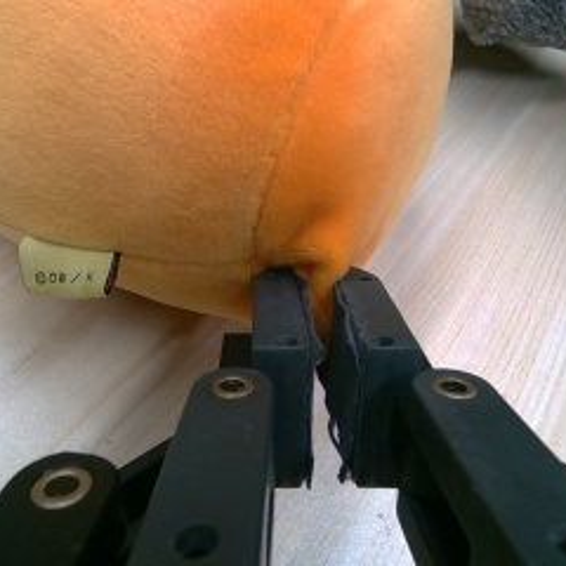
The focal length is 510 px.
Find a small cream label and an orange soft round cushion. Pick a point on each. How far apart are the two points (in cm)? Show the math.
Small cream label: pixel (64, 272), depth ≈ 8.7 cm
Orange soft round cushion: pixel (196, 135), depth ≈ 8.6 cm
Gap in the image plane ≈ 3.2 cm
Depth gap = 8.7 − 8.6 = 0.1 cm
Straight-line distance = √(gap in the image plane² + depth gap²) = √(3.2² + 0.1²) = 3.2 cm
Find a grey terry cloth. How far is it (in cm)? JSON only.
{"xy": [564, 24], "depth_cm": 22.3}
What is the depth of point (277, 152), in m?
0.09
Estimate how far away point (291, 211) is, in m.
0.08
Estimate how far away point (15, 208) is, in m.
0.08
